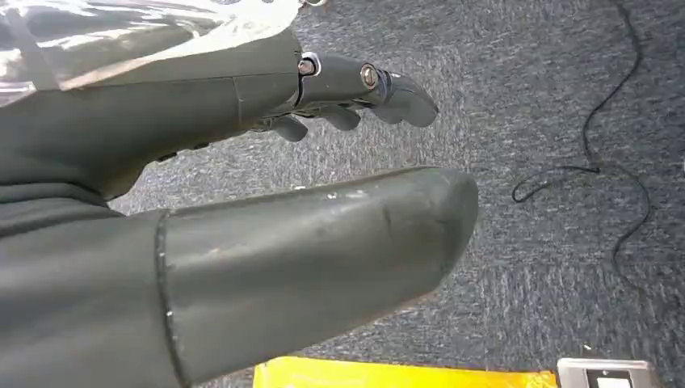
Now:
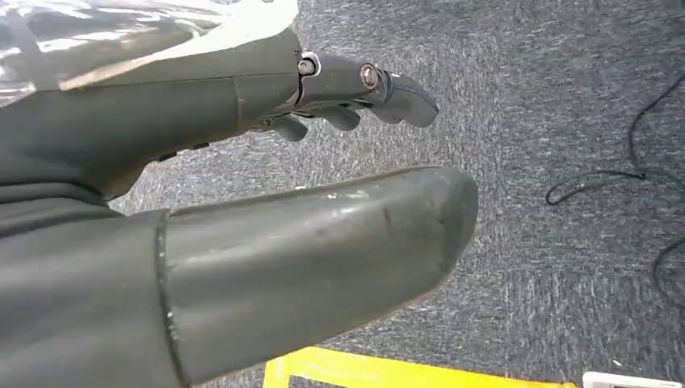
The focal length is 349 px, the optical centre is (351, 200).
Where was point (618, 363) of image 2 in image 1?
[588, 347]
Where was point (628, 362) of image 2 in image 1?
[597, 346]
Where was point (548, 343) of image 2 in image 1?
[524, 334]
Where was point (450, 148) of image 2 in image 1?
[421, 154]
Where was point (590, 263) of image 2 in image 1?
[556, 254]
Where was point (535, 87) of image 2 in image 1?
[496, 93]
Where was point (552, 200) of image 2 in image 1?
[518, 197]
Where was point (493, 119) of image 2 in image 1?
[460, 125]
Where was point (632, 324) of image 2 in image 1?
[599, 309]
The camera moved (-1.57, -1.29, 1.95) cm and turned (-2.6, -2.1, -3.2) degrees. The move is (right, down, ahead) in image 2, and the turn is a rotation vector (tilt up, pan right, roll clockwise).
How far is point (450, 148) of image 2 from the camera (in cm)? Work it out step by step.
Match in image 1: (421, 154)
Lens distortion: small
Corrected for the turn = (421, 154) rotated by (2.6, 2.1, 3.2) degrees = (438, 142)
Disparity in x = 438 - 450 = -12 px
Pixels from centre = 438 - 351 = 87 px
Depth = (focal length * move right - pixels from centre * move ahead) / disparity = (349 * (-1.57) - 87 * 1.95) / (-12) = (-547.93 - 169.65) / (-12) = -717.58 / (-12) = 59.8 cm
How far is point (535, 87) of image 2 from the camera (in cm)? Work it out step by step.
Match in image 1: (496, 93)
Lens distortion: small
Corrected for the turn = (496, 93) rotated by (2.6, 2.1, 3.2) degrees = (520, 82)
Disparity in x = 520 - 535 = -15 px
Pixels from centre = 520 - 351 = 169 px
Depth = (focal length * move right - pixels from centre * move ahead) / disparity = (349 * (-1.57) - 169 * 1.95) / (-15) = (-547.93 - 329.55) / (-15) = -877.48 / (-15) = 58.5 cm
